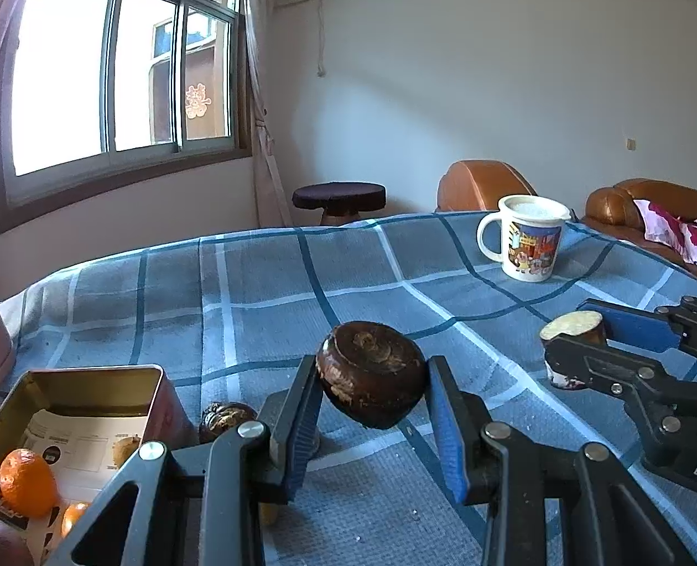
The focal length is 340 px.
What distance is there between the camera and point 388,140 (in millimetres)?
2353

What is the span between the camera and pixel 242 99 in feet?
6.747

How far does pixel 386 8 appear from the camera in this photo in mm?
1891

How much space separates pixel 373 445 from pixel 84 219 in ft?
4.343

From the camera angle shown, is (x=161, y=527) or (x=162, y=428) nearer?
(x=161, y=527)

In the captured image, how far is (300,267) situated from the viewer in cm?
40.0

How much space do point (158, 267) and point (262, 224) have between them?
2201 millimetres

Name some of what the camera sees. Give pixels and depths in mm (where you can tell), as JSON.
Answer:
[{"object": "tangerine", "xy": [27, 482]}, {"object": "dark stool", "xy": [340, 197], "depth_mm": 2046}, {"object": "open gold tin", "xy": [90, 376], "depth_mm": 189}, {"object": "white cartoon mug", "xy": [527, 239], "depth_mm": 376}, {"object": "dark brown round water chestnut", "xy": [372, 371]}, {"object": "brown sofa", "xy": [690, 204]}]

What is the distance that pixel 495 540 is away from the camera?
0.045 meters

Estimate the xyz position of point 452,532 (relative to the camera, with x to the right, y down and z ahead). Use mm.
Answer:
(50, 128, 133)

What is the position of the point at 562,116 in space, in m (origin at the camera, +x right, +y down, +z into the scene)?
(1.577, -1.245, 1.944)

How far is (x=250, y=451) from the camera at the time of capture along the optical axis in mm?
72

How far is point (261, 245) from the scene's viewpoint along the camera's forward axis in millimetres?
406

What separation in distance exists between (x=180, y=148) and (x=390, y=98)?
1.501 meters

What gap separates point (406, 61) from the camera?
81.25 inches

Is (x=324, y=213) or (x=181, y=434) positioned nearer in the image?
(x=181, y=434)

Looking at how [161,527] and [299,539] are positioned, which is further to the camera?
[299,539]

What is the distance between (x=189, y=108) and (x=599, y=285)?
2143mm
